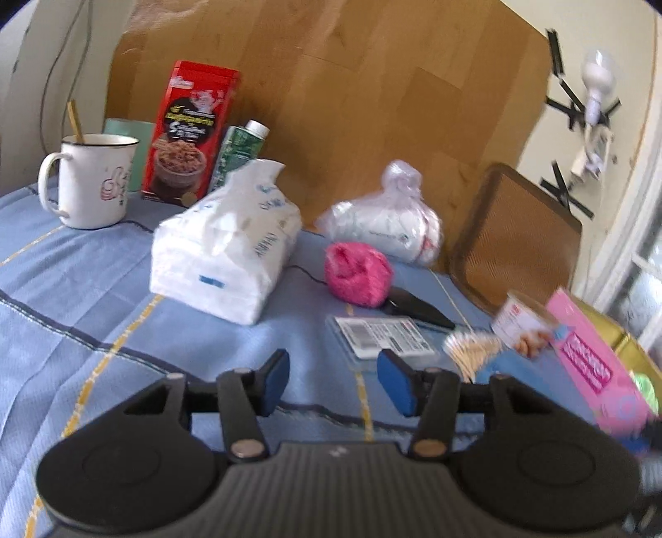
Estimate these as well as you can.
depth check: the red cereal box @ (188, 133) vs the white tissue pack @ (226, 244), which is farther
The red cereal box
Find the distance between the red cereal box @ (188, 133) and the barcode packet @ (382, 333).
About 314 mm
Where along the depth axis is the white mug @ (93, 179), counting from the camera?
About 202 mm
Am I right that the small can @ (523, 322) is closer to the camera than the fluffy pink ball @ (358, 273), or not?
No
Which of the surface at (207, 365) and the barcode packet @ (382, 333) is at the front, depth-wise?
The surface at (207, 365)
